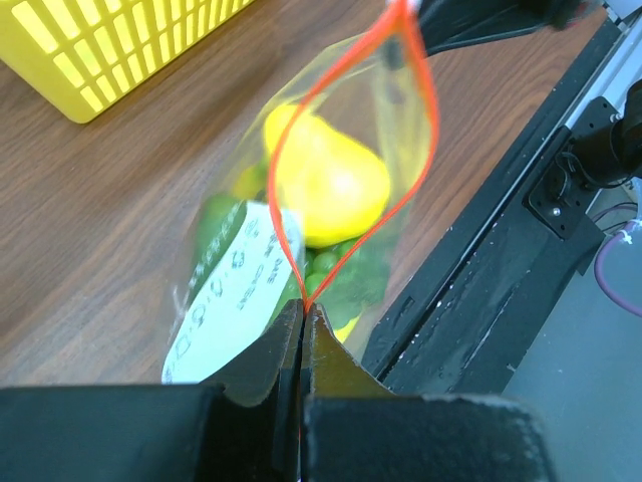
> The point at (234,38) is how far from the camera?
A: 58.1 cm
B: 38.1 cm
B
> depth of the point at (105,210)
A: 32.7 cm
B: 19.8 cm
A
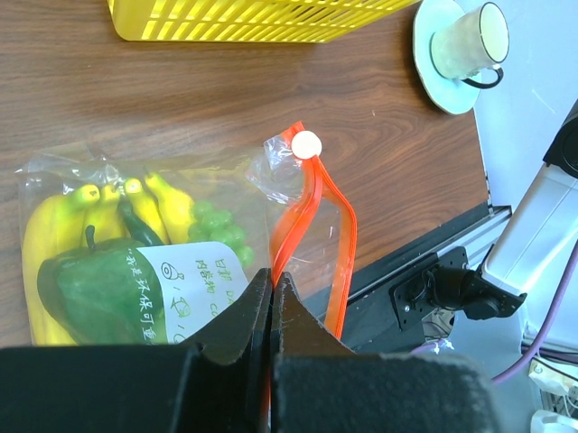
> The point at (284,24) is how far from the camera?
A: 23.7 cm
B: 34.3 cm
B
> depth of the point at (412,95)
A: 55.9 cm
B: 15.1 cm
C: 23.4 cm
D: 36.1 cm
A
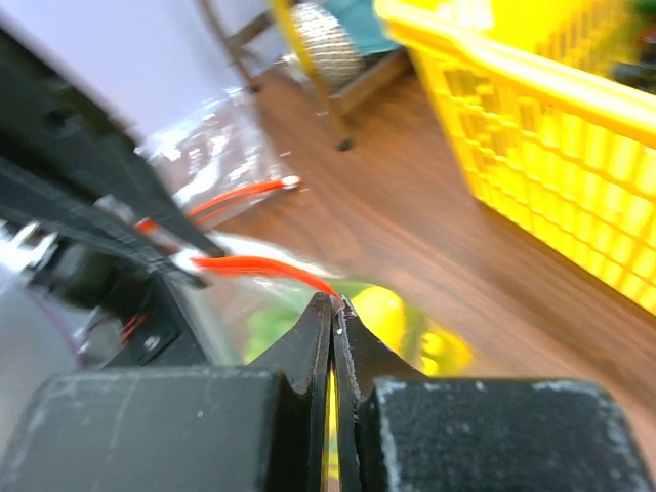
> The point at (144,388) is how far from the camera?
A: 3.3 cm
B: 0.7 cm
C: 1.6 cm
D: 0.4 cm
A
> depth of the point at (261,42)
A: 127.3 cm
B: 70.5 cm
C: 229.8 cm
B
